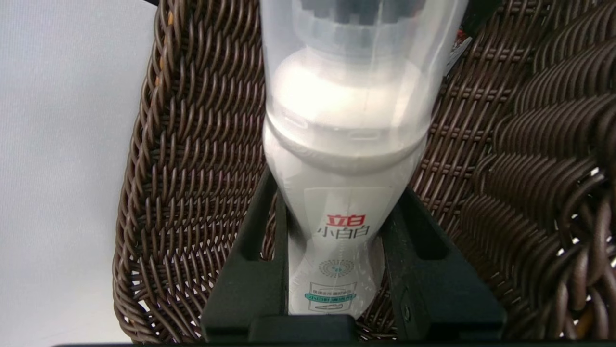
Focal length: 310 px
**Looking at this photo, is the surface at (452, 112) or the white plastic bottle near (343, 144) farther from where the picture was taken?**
surface at (452, 112)

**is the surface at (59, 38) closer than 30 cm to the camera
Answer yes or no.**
Yes

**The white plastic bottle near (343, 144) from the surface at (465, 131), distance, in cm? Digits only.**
10.2

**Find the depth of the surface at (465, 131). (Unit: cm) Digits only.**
16.8

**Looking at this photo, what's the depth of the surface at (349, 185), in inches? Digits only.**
4.3

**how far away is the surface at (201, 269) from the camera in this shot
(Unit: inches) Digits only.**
8.3

